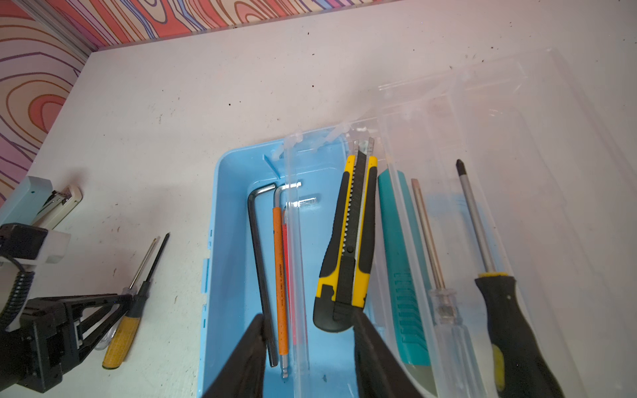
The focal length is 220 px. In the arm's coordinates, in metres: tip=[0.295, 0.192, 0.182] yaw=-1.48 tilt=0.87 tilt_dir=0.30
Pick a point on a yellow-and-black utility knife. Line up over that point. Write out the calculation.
Yellow-and-black utility knife: at (343, 277)
Going straight down, the gripper lands at: (329, 311)
Gap right in the image ≈ 0.012 m
Gap up in the image ≈ 0.023 m
Image right, in the arm's axes = (cos(yaw), sin(yaw)) = (cos(-1.48), sin(-1.48)) = (0.091, -0.996)
Image up, in the arm's axes = (-sin(yaw), cos(yaw)) = (0.996, 0.091)
Move = gap right × image right + gap up × image up = 0.012 × (0.091, -0.996) + 0.023 × (0.996, 0.091) = (0.024, -0.010) m
New position = tip + move = (0.295, 0.192) + (0.024, -0.010) = (0.319, 0.182) m
Distance to move = √(0.024² + (-0.010)²) = 0.026 m
Lined up to begin with (within 0.02 m)? 0.026 ≥ 0.02, so no
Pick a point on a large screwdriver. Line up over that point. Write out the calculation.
Large screwdriver: at (525, 379)
Going straight down, the gripper lands at: (329, 311)
Gap right in the image ≈ 0.097 m
Gap up in the image ≈ -0.024 m
Image right, in the arm's axes = (cos(yaw), sin(yaw)) = (cos(-1.48), sin(-1.48)) = (0.091, -0.996)
Image up, in the arm's axes = (-sin(yaw), cos(yaw)) = (0.996, 0.091)
Move = gap right × image right + gap up × image up = 0.097 × (0.091, -0.996) + (-0.024) × (0.996, 0.091) = (-0.015, -0.099) m
New position = tip + move = (0.295, 0.192) + (-0.015, -0.099) = (0.280, 0.093) m
Distance to move = √((-0.015)² + (-0.099)²) = 0.100 m
Lined up to begin with (within 0.02 m)? 0.100 ≥ 0.02, so no
